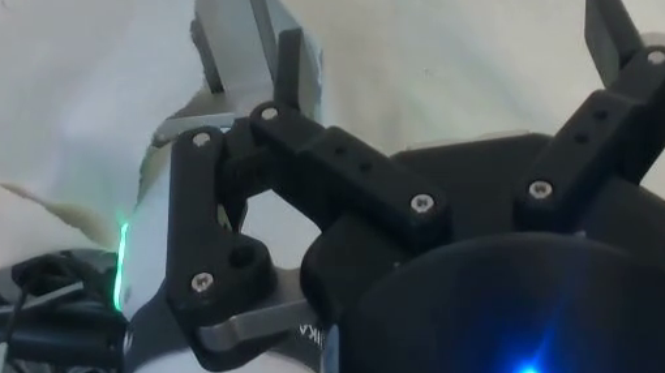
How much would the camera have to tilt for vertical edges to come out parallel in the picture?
40°
